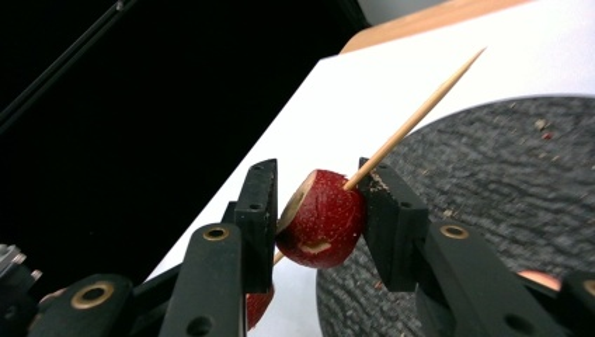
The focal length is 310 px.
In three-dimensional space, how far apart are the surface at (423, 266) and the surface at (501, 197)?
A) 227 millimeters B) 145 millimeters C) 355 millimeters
B
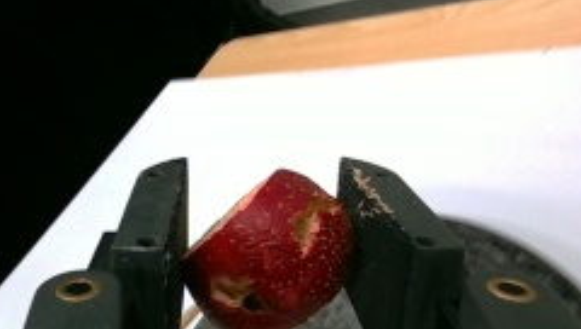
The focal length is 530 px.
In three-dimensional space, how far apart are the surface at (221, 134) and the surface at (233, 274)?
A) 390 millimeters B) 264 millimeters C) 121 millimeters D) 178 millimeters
A
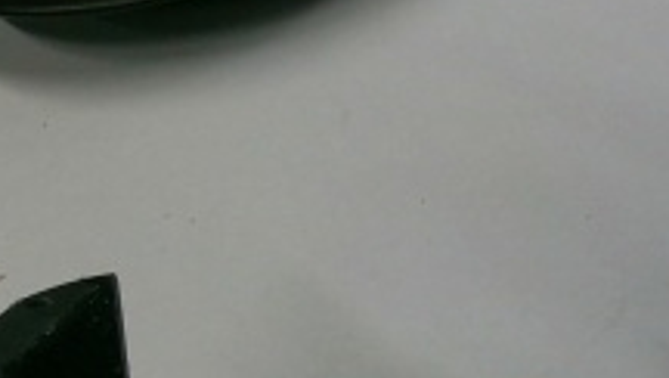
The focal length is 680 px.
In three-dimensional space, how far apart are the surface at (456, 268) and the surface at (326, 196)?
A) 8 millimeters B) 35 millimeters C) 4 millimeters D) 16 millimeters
B
